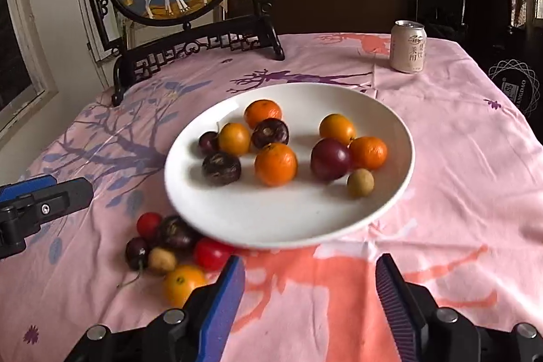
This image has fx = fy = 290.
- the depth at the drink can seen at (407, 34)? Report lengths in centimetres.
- Roughly 42.2 centimetres
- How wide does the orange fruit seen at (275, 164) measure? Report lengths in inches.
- Roughly 1.6 inches
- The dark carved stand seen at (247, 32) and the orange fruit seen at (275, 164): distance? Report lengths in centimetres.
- Roughly 45.7 centimetres
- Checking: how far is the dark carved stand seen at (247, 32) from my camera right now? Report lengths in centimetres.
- Roughly 55.9 centimetres
